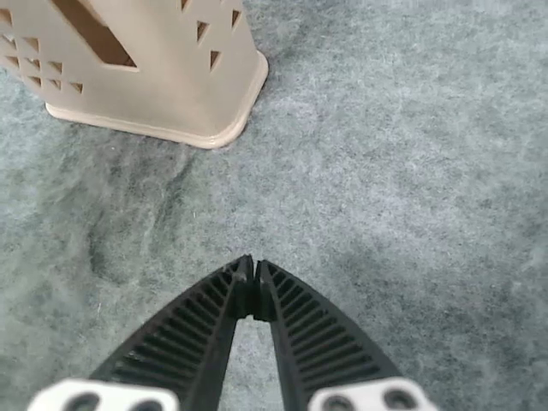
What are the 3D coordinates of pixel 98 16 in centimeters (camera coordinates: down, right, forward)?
(-7.7, -7.5, 15.7)

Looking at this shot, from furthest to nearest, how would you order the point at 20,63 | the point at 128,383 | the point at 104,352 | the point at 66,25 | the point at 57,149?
1. the point at 57,149
2. the point at 20,63
3. the point at 104,352
4. the point at 66,25
5. the point at 128,383

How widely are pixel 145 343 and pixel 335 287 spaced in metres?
0.098

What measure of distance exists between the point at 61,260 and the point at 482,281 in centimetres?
20.2

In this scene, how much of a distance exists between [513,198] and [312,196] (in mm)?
89

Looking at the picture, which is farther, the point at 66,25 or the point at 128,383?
the point at 66,25

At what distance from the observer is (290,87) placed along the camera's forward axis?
222 millimetres

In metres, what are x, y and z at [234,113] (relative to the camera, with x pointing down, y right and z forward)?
(-0.050, -0.026, 0.209)

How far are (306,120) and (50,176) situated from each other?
0.507 feet

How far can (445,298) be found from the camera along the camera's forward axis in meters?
0.159

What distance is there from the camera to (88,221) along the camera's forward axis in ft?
0.689

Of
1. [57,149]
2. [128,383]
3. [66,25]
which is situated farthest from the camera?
[57,149]

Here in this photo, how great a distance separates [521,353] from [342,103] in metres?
0.141

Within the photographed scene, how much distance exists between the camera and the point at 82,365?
6.95 inches

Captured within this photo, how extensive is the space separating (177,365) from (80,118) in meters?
0.202

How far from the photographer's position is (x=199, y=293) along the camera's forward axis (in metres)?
0.109

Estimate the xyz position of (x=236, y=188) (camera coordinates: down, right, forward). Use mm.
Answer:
(-9, -24, 201)

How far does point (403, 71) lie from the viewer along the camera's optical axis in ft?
0.690

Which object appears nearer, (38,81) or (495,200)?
(495,200)

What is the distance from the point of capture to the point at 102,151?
0.756 ft

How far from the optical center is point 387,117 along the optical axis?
20.1cm

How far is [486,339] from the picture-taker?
14.9cm

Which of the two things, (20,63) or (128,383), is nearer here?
(128,383)
